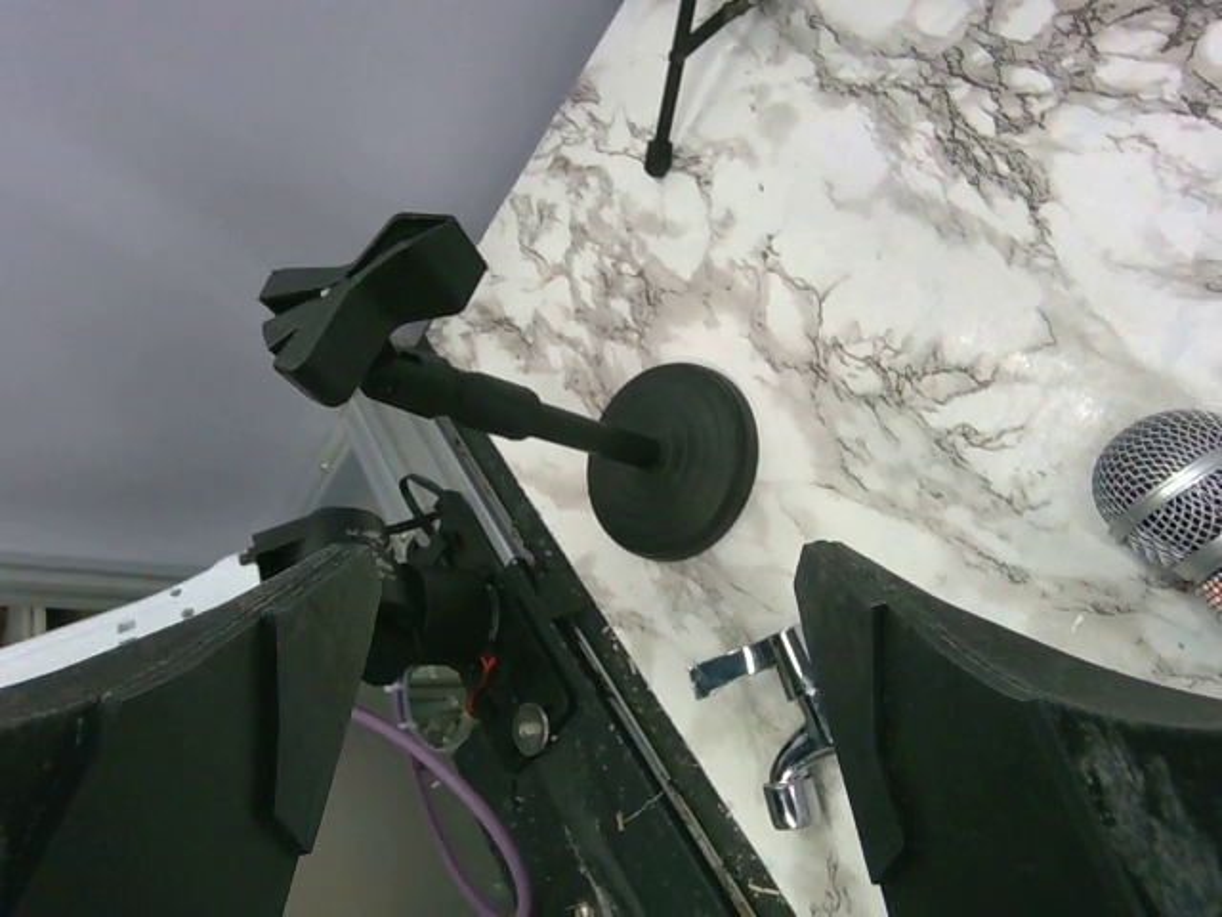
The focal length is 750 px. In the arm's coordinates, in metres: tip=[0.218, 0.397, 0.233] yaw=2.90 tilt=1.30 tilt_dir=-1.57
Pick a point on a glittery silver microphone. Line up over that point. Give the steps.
Glittery silver microphone: pixel (1156, 486)
Where the gripper would land: (956, 637)
Gap right in the image: about 0.082 m
Gap up in the image: about 0.035 m
Image right, in the arm's axes = (cos(yaw), sin(yaw)) = (cos(2.90), sin(2.90)) = (-0.971, 0.239)
Image up, in the arm's axes = (-sin(yaw), cos(yaw)) = (-0.239, -0.971)
Move = gap right * image right + gap up * image up = 0.082 * (-0.971, 0.239) + 0.035 * (-0.239, -0.971) = (-0.088, -0.014) m
Goal = tip + move = (0.218, 0.397) + (-0.088, -0.014) = (0.130, 0.383) m
Distance to move = sqrt((-0.088)^2 + (-0.014)^2) = 0.089 m
Already lined up (within 0.02 m)? 0.089 >= 0.02, so no
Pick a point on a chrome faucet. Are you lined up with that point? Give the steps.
Chrome faucet: pixel (783, 650)
Where the gripper would land: (956, 637)
Gap right in the image: about -0.062 m
Gap up in the image: about -0.002 m
Image right, in the arm's axes = (cos(yaw), sin(yaw)) = (cos(2.90), sin(2.90)) = (-0.971, 0.239)
Image up, in the arm's axes = (-sin(yaw), cos(yaw)) = (-0.239, -0.971)
Move = gap right * image right + gap up * image up = -0.062 * (-0.971, 0.239) + (-0.002) * (-0.239, -0.971) = (0.061, -0.013) m
Goal = tip + move = (0.218, 0.397) + (0.061, -0.013) = (0.279, 0.384) m
Distance to move = sqrt(0.061^2 + (-0.013)^2) = 0.062 m
Lined up (within 0.02 m)? 0.062 >= 0.02, so no
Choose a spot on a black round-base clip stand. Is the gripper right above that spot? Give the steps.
Black round-base clip stand: pixel (673, 447)
Where the gripper would land: (956, 637)
Gap right in the image: about -0.122 m
Gap up in the image: about 0.108 m
Image right, in the arm's axes = (cos(yaw), sin(yaw)) = (cos(2.90), sin(2.90)) = (-0.971, 0.239)
Image up, in the arm's axes = (-sin(yaw), cos(yaw)) = (-0.239, -0.971)
Move = gap right * image right + gap up * image up = -0.122 * (-0.971, 0.239) + 0.108 * (-0.239, -0.971) = (0.093, -0.134) m
Goal = tip + move = (0.218, 0.397) + (0.093, -0.134) = (0.311, 0.263) m
Distance to move = sqrt(0.093^2 + (-0.134)^2) = 0.163 m
Lined up (within 0.02 m)? 0.163 >= 0.02, so no
